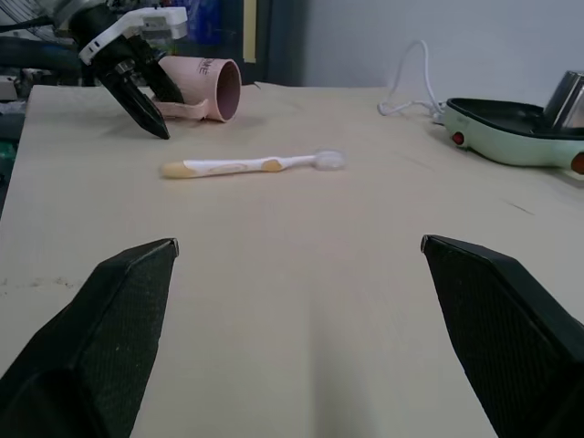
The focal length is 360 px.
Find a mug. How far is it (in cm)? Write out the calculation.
Pixel: (202, 88)
Edge pixels: (195, 120), (199, 58)
Span in pixels = √((199 − 195)² + (120 − 58)²) = 62 px
Real span ≈ 8.0 cm
Depth = focal length × real span / span in pixels = 360 × 8.0 / 62 = 46.5 cm
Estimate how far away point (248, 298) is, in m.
0.193
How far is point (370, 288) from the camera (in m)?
0.209
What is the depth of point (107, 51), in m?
0.354
